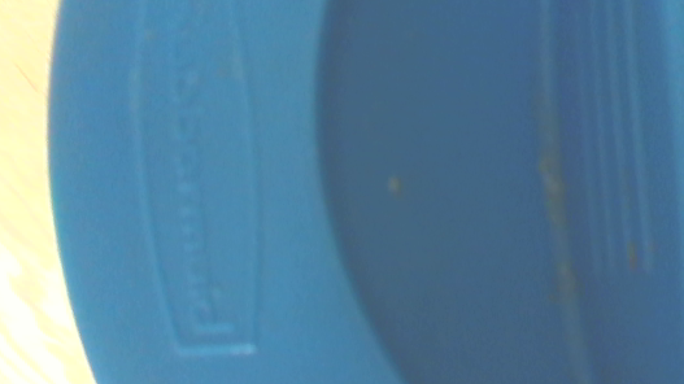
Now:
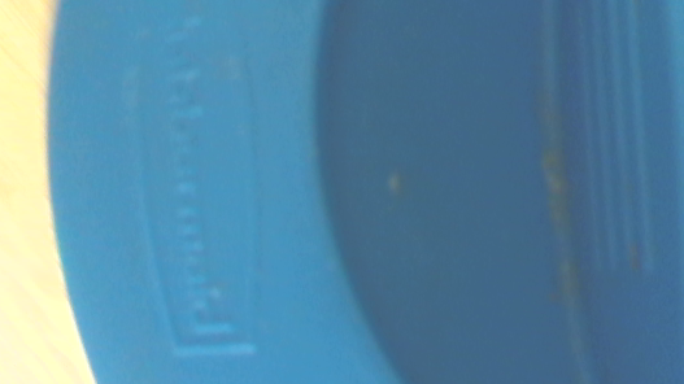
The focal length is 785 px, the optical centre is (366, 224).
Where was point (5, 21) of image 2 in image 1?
out of view
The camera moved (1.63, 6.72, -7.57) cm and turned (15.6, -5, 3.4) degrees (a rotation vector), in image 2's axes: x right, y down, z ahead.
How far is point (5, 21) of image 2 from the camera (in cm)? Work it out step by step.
Same point in image 1: out of view, so can't triangulate
Estimated depth ≈ 35.6 cm
